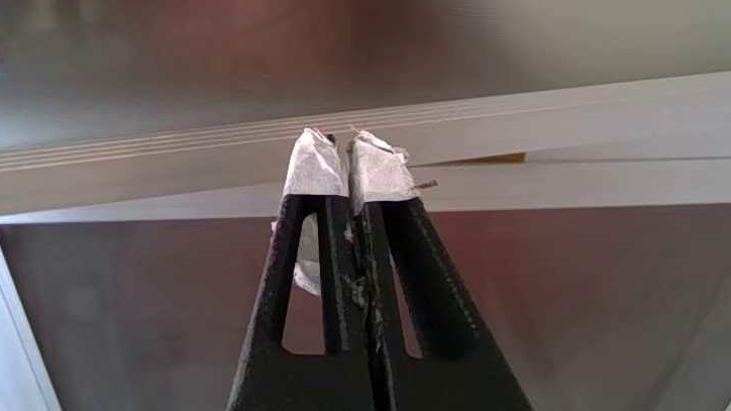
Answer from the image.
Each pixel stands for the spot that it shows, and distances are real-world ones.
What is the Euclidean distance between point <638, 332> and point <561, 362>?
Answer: 5.8cm
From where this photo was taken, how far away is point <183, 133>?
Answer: 35.3cm
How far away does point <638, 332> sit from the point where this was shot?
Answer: 49.6cm
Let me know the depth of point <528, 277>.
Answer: 44.2cm
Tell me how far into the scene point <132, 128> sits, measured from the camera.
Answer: 34.0cm
